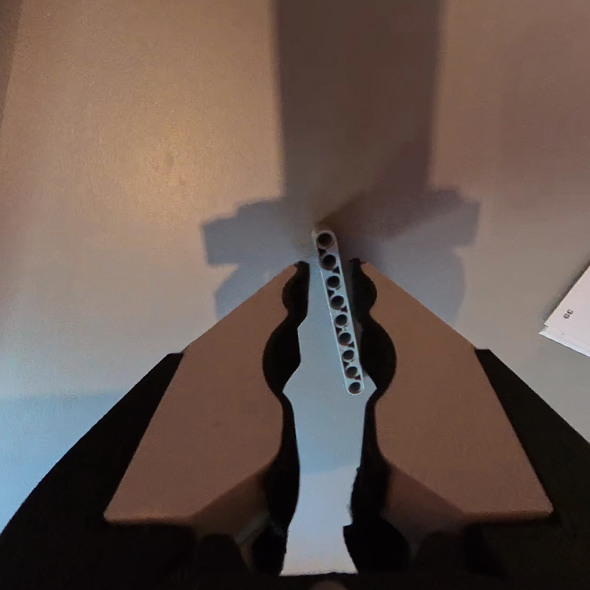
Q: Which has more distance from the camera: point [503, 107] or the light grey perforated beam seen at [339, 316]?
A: The light grey perforated beam seen at [339, 316].
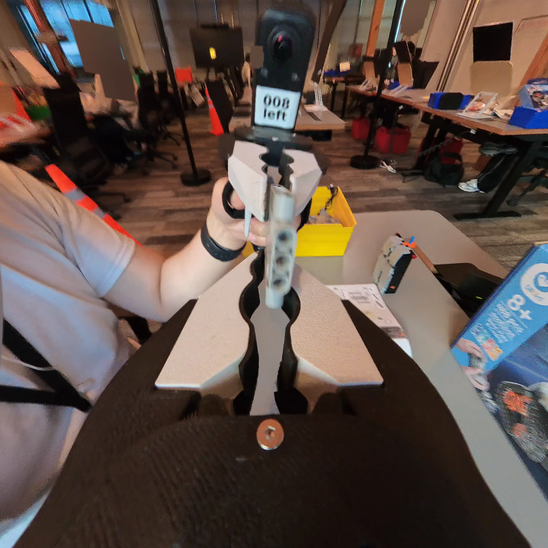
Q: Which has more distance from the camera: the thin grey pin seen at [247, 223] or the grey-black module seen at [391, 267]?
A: The grey-black module.
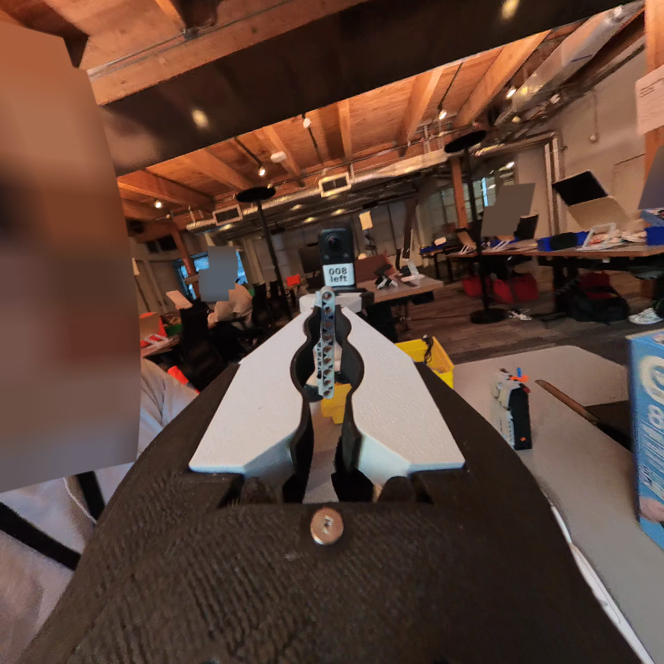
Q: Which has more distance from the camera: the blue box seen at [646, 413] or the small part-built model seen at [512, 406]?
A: The small part-built model.
